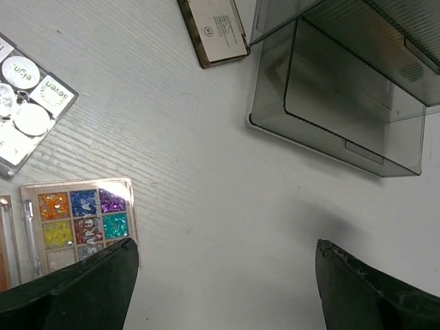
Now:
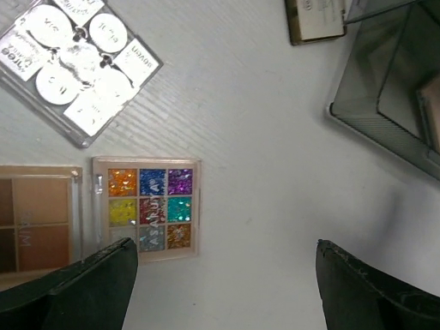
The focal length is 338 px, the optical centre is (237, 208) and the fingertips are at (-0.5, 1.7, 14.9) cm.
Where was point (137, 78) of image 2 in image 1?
[55, 110]
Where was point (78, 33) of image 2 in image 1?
out of view
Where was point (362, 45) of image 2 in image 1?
[269, 63]
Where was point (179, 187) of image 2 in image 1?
[112, 205]
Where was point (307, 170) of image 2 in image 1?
[239, 176]
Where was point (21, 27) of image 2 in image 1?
out of view
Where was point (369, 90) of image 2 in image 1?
[279, 96]
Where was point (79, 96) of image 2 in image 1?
out of view
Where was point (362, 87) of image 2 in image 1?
[275, 95]
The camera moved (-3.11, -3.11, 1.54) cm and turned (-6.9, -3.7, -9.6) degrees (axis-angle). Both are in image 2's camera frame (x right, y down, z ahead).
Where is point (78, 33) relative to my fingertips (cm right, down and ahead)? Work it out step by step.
In image 1: out of view, so can't triangulate
Estimated depth ≈ 17.9 cm
Right of the camera ≈ -8.5 cm
Down from the camera ≈ -9.4 cm
Offset = (right, down, depth) - fingertips = (-8.5, -9.4, 17.9) - (-0.5, 1.7, 14.9) = (-8.0, -11.1, 3.0) cm
Between the fingers? no
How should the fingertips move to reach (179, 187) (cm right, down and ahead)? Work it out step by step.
In image 1: (112, 205)
Lens distortion: small
With the camera's turn undone = (112, 205) rotated by (6.9, 3.7, 9.6) degrees = (140, 146)
Parallax in y = 146 - 187 = -41 px
Pixels from centre = 146 - 208 = -62 px
Depth = (focal length * move down - pixels from centre * move ahead) / parallax = (338 * (-3.11) - (-62) * 1.54) / (-41) = (-1051.18 - (-95.48)) / (-41) = -955.7 / (-41) = 23.3 cm
Right of the camera = (x - centre x) * depth / focal length = (179 - 237) * 23.3 / 338 = -4.0 cm
Down from the camera = (y - centre y) * depth / focal length = (187 - 208) * 23.3 / 338 = -1.4 cm
Offset = (right, down, depth) - fingertips = (-4.0, -1.4, 23.3) - (-0.5, 1.7, 14.9) = (-3.5, -3.1, 8.4) cm
Between the fingers? no
